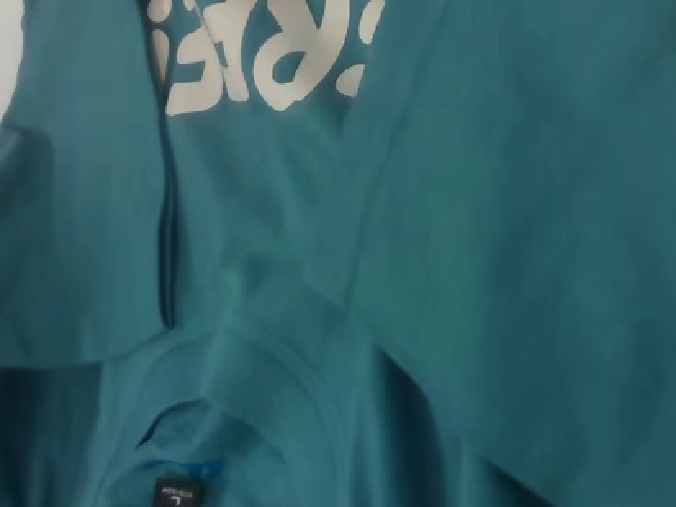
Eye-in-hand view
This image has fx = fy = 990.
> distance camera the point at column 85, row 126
0.457 meters
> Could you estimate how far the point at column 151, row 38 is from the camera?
0.432 meters
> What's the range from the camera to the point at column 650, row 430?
0.216 meters
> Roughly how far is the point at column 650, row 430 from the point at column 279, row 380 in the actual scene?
0.143 meters
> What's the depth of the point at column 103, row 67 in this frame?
0.448 meters
